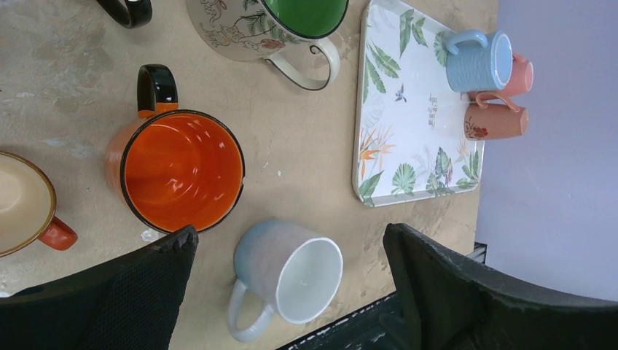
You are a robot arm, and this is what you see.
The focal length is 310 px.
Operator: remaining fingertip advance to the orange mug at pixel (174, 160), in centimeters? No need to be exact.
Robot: Roughly 12 centimeters.
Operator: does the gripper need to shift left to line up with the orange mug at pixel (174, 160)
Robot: Yes.
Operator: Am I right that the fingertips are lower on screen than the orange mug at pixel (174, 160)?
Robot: Yes.
